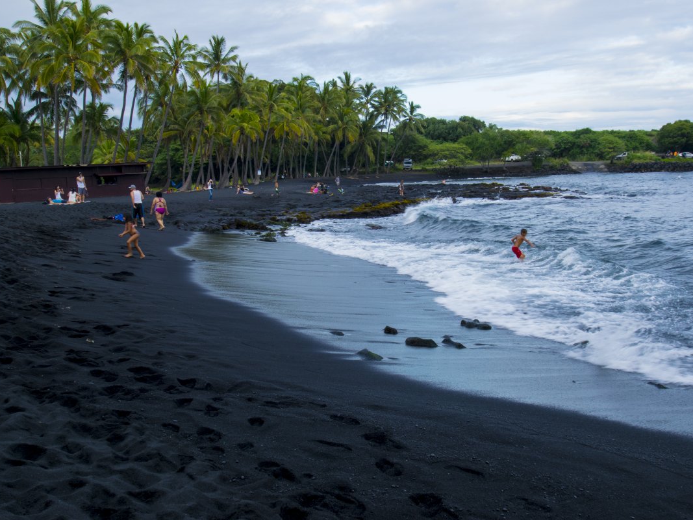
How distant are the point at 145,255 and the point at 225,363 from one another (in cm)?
843

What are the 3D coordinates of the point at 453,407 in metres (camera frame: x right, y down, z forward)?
(0.90, 1.25, 4.73)

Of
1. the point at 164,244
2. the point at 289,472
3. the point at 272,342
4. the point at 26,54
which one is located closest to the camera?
the point at 289,472

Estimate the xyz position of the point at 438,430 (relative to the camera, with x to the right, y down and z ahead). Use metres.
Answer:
(0.68, 1.27, 4.18)

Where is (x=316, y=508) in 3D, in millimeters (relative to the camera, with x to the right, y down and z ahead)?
(-160, 1332, 3011)

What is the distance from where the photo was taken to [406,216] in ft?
92.7

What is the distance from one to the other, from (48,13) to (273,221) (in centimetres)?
2341

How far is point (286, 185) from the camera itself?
176ft

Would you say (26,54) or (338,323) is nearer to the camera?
(338,323)

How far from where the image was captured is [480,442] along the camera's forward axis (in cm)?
399

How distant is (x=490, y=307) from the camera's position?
9.00m

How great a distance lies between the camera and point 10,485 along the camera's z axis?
2859 millimetres

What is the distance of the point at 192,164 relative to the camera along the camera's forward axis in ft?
147

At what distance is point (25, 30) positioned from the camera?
35895 millimetres

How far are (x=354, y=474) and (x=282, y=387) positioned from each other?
1619 mm

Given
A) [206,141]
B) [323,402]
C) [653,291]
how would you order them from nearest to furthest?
[323,402] → [653,291] → [206,141]

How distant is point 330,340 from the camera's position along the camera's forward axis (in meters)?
6.87

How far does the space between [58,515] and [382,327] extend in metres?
5.33

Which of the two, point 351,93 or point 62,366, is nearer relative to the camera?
point 62,366

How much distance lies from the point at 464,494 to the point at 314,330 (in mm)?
4215

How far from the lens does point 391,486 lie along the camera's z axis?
10.9 ft

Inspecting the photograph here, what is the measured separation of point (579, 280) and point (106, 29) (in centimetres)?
3533
